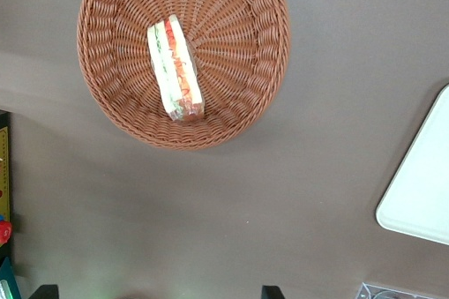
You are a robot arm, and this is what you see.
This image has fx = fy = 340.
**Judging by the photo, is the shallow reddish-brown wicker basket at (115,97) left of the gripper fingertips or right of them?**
left

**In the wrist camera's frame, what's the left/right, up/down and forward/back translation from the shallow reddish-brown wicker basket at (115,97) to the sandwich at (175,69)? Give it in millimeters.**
95 mm right, then 17 mm up, then 82 mm back

